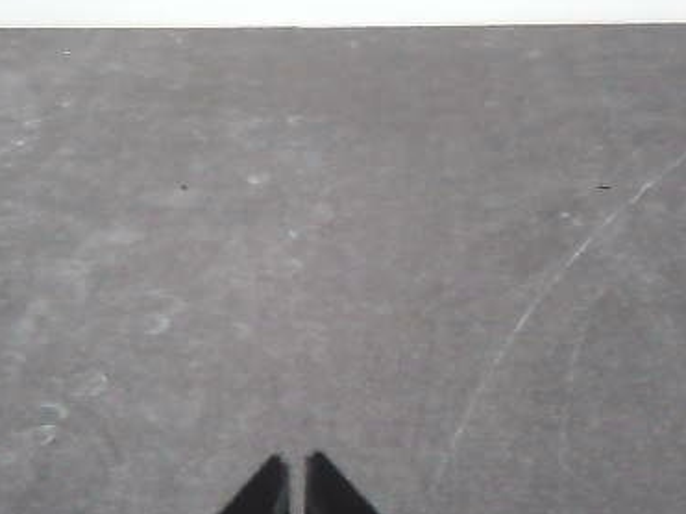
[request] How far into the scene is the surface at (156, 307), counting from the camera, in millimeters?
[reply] 358 mm.
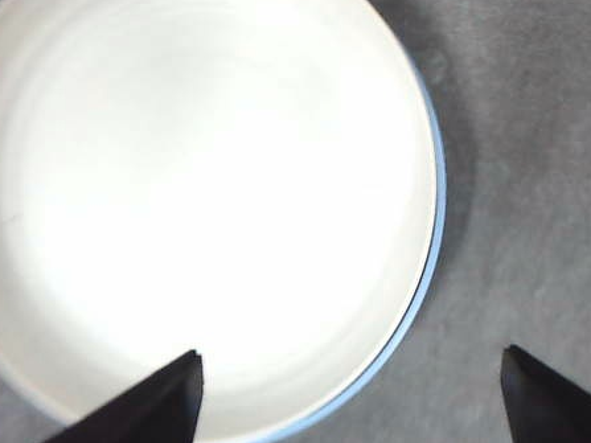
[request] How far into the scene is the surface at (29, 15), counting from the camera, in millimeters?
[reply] 273 mm.
